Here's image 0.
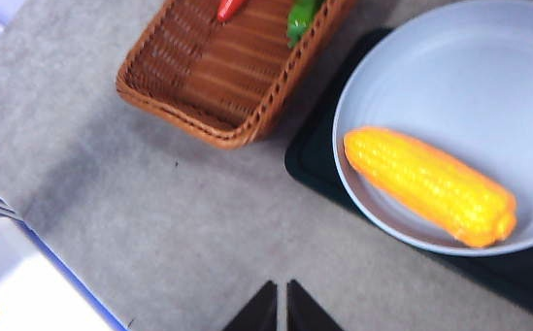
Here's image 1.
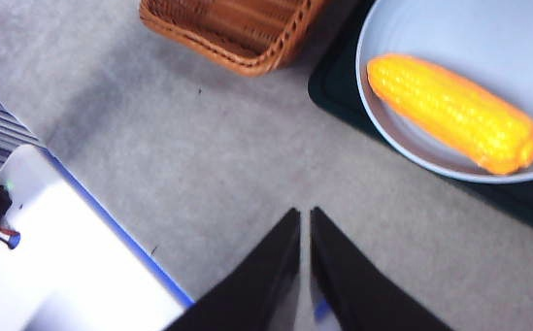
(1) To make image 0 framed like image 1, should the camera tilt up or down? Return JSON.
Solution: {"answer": "down"}
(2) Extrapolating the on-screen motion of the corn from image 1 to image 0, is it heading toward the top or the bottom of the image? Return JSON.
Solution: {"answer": "the bottom"}
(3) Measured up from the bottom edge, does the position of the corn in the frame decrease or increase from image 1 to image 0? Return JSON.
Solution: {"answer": "decrease"}
